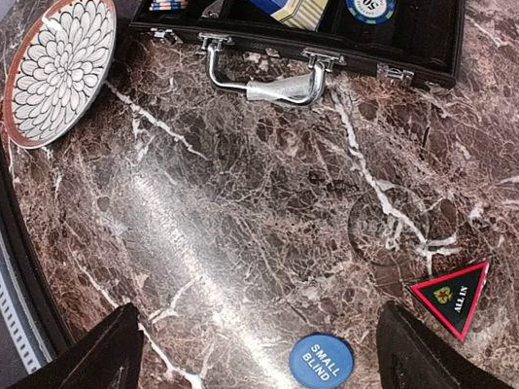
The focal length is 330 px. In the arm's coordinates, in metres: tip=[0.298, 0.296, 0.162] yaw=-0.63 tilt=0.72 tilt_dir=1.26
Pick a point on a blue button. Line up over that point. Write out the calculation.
Blue button: at (320, 359)
Going straight down, the gripper lands at: (314, 273)
Error right in the picture ≈ 0.005 m
Error up in the picture ≈ -0.068 m
Picture right, in the arm's axes = (cos(yaw), sin(yaw)) = (cos(-0.63), sin(-0.63)) = (0.808, -0.589)
Picture up, in the arm's axes = (-sin(yaw), cos(yaw)) = (0.589, 0.808)
Move = error right × picture right + error up × picture up = 0.005 × (0.808, -0.589) + (-0.068) × (0.589, 0.808) = (-0.036, -0.058) m
Target = tip + move = (0.298, 0.296) + (-0.036, -0.058) = (0.262, 0.238) m
Length of the move = √((-0.036)² + (-0.058)²) = 0.068 m
Lined up before moving (within 0.02 m)? 0.068 ≥ 0.02, so no
